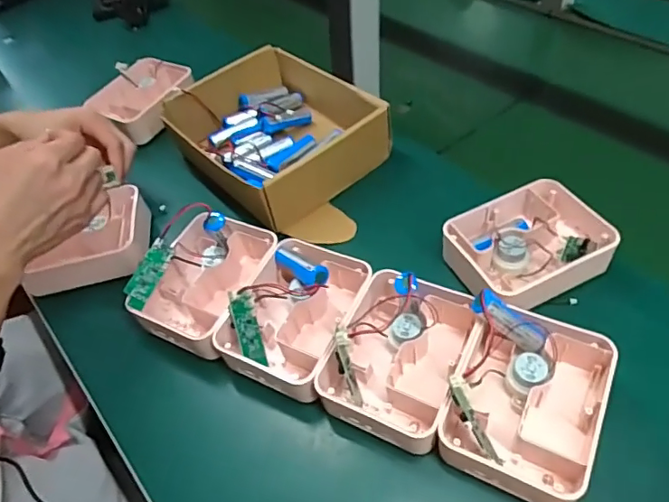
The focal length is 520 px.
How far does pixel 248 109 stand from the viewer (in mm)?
662

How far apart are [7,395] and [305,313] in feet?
1.430

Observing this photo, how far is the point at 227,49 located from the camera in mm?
967

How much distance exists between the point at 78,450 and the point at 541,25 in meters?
0.932

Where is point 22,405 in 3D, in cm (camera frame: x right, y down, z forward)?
(-39.3, 19.5, 65.0)

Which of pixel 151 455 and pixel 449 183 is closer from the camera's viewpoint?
pixel 151 455

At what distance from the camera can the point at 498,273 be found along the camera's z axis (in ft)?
1.527

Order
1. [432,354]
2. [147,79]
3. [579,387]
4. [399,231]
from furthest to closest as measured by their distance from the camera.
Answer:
[147,79] > [399,231] > [432,354] > [579,387]

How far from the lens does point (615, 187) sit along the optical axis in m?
0.606

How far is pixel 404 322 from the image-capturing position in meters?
0.422

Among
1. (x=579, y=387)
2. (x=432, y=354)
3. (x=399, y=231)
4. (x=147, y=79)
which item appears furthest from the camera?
(x=147, y=79)

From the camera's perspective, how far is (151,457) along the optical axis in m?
0.446

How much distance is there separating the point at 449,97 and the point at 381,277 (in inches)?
14.33

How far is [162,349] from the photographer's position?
48.2cm

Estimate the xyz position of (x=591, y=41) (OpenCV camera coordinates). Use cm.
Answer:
(40.5, -33.1, 81.5)

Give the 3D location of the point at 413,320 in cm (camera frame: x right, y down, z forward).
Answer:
(6.5, 5.7, 42.4)

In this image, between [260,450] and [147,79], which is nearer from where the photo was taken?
[260,450]

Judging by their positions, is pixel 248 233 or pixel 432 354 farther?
pixel 248 233

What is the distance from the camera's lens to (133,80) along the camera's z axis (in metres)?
0.713

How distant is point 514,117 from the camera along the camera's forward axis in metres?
0.678

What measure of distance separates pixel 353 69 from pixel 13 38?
0.776 meters

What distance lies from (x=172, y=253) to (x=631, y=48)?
74.2 cm

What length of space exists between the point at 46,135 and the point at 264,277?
0.231m
